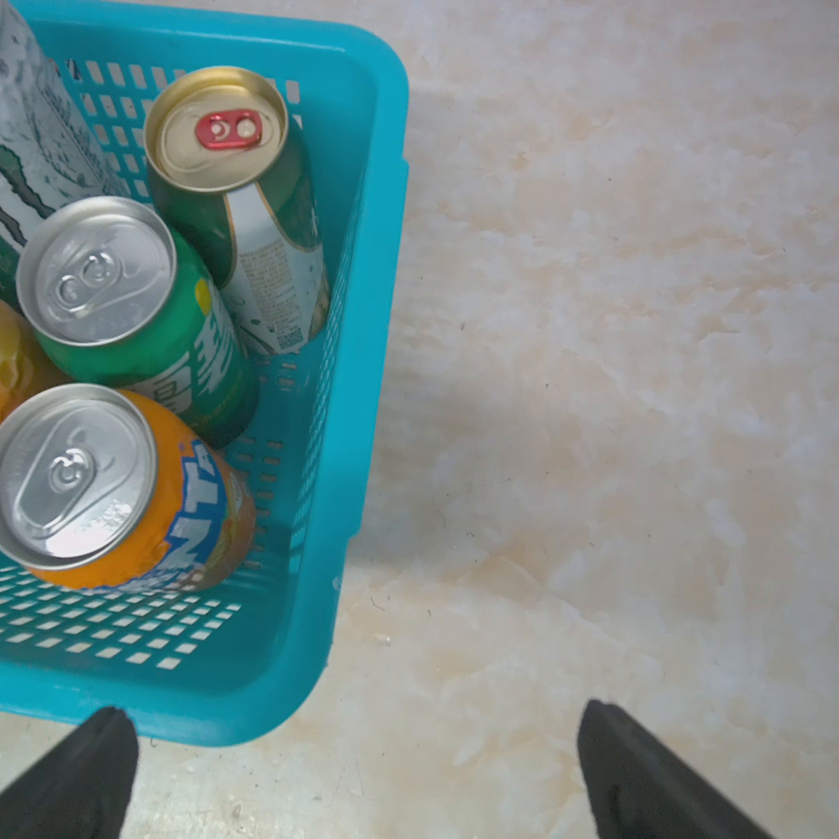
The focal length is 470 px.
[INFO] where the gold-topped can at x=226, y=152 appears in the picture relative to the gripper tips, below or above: Above.
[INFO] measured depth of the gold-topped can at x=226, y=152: 17.0 centimeters.
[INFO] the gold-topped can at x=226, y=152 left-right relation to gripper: Left.
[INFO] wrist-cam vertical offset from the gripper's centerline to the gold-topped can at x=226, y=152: Up by 10.0 centimeters.
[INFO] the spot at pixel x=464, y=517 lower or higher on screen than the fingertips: Higher.
